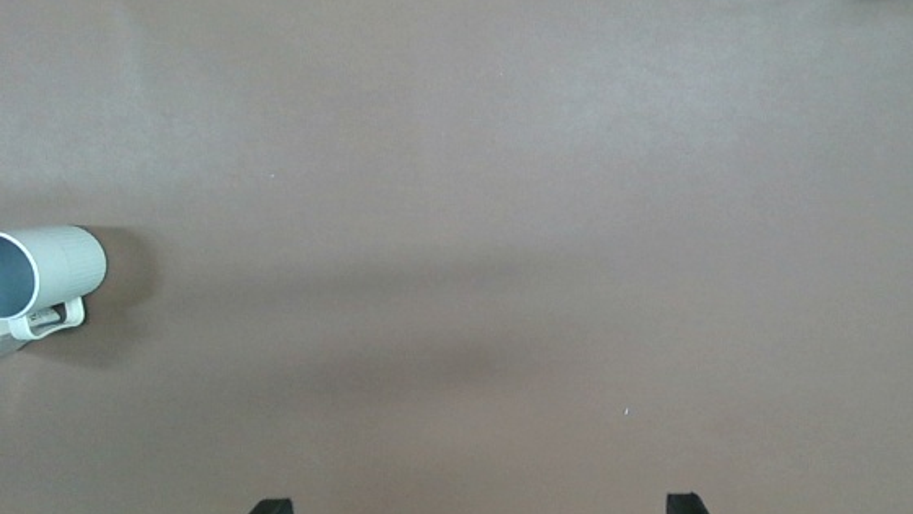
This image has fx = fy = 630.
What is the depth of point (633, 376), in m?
0.659
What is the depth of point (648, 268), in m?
0.638
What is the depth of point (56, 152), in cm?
64.8
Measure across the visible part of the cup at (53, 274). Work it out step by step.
Physical span ≈ 10.8 cm
Edge pixels: (53, 227), (53, 332)
Span in the image = 332 − 227 = 105 px
